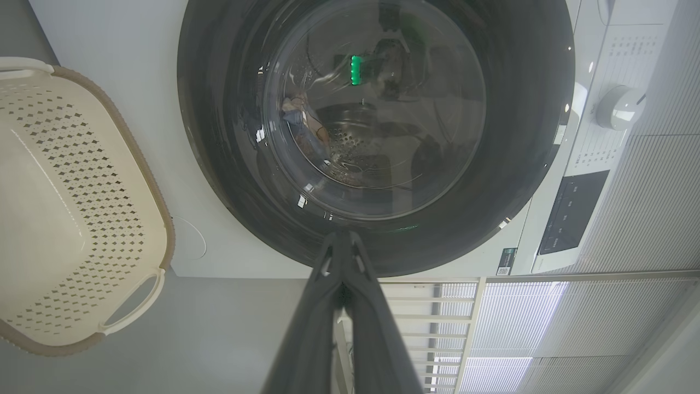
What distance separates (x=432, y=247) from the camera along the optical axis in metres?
0.412

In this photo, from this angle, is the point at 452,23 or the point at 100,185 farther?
the point at 100,185

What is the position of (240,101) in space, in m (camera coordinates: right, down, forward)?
(-0.145, -0.144, 0.338)

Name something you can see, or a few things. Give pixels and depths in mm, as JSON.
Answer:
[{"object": "control panel", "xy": [571, 213], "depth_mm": 419}]

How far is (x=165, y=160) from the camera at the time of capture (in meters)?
0.420

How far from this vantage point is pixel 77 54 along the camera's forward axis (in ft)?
1.127

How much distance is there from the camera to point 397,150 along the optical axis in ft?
1.286

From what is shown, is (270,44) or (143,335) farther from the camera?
(143,335)

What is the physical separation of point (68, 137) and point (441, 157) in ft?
1.706

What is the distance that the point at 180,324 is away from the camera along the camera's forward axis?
1.976ft

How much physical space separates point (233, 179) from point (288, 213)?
9.5 centimetres

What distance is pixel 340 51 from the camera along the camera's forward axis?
33.8 centimetres

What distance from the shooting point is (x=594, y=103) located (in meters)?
0.332

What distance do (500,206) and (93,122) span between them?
0.556 meters

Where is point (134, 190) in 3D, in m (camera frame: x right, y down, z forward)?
(-0.328, -0.035, 0.388)

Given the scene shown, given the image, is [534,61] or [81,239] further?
[81,239]

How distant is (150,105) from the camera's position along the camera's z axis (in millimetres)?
374

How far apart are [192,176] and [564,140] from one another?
55.9 centimetres
